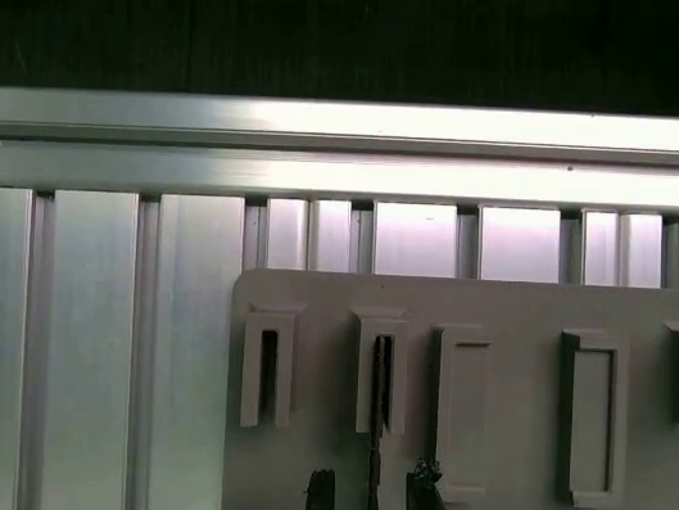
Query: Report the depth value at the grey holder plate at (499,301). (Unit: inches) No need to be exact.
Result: 7 inches
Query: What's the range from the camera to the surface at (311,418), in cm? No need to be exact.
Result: 18 centimeters
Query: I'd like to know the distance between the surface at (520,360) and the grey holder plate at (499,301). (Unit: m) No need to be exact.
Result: 0.02 meters
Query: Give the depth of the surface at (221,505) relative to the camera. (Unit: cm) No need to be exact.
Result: 18 centimeters
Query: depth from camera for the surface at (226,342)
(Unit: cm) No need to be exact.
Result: 18 centimeters
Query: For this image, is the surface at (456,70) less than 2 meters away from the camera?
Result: yes
